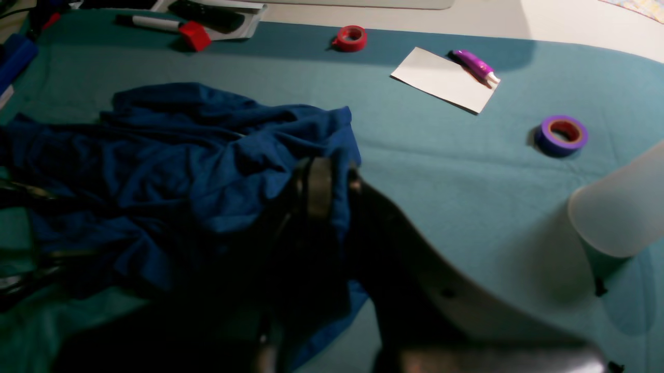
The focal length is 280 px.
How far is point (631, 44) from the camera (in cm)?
41.8
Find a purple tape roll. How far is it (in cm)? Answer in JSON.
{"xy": [562, 135], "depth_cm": 34.3}
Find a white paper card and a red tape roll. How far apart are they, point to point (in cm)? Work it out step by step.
White paper card: pixel (445, 79), depth ≈ 40.4 cm
Red tape roll: pixel (349, 37), depth ≈ 45.5 cm
Gap across the image ≈ 15.9 cm
Depth gap = 45.5 - 40.4 = 5.1 cm
Distance = √(gap across the image² + depth gap²) = √(15.9² + 5.1²) = 16.7 cm
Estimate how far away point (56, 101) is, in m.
0.421
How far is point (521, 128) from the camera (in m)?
0.357
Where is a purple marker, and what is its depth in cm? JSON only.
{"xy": [474, 64], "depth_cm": 40.1}
